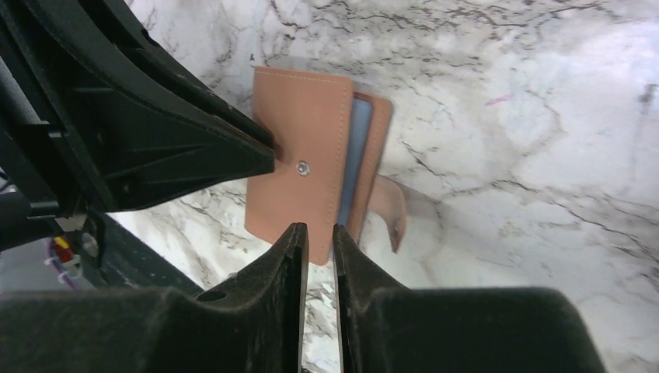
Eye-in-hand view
How far is the wallet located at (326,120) from where the fingertips are? I need it in m. Leave out the unit.
0.059

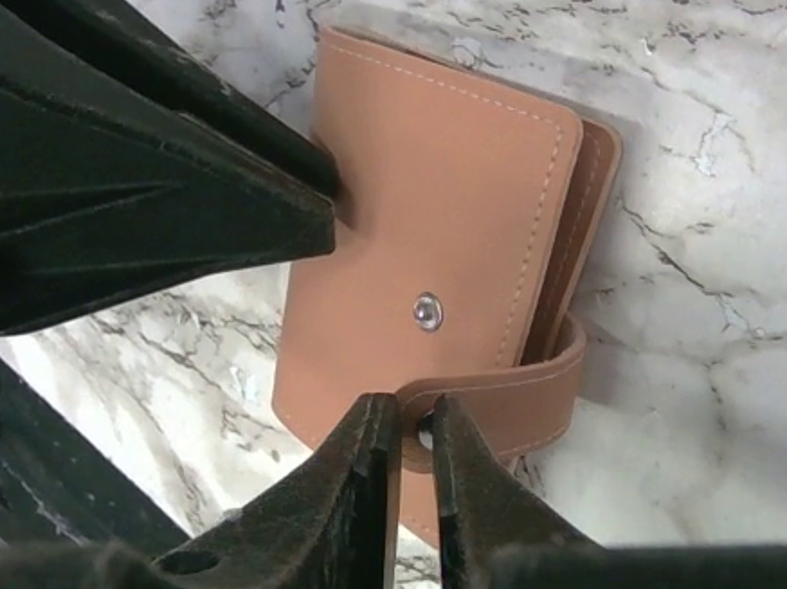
How far is the wallet from where the fingertips are? I need it in m. Leave out the unit.
0.034

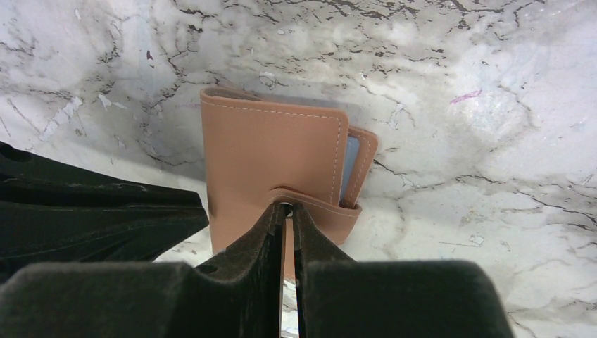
How far is the wallet located at (288,155) from where the fingertips are? I need it in m. Leave out the unit.
0.028

